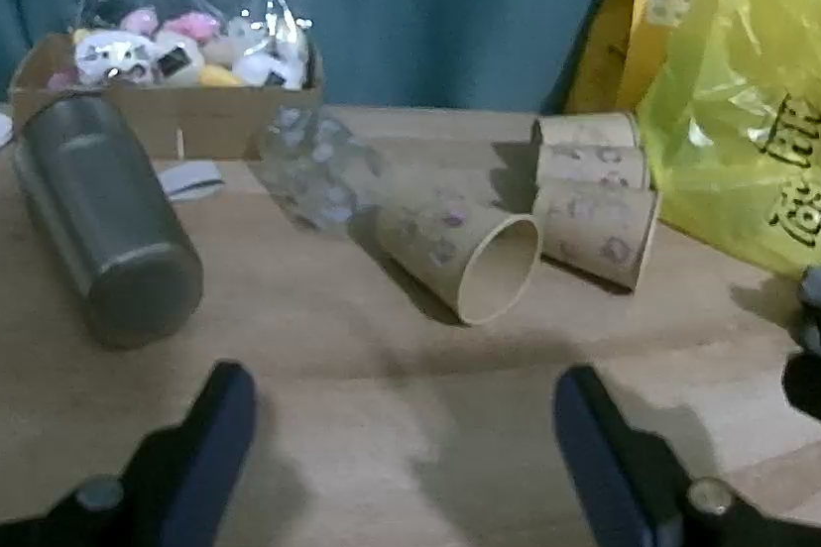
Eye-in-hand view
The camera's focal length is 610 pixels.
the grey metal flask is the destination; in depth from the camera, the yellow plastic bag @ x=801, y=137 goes closer
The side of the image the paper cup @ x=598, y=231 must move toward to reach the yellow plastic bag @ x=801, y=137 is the right.
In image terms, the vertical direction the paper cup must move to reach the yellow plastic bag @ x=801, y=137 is up.
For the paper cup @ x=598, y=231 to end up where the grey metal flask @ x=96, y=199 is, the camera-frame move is 28.2 cm to the left, 1.7 cm up and 9.0 cm back.
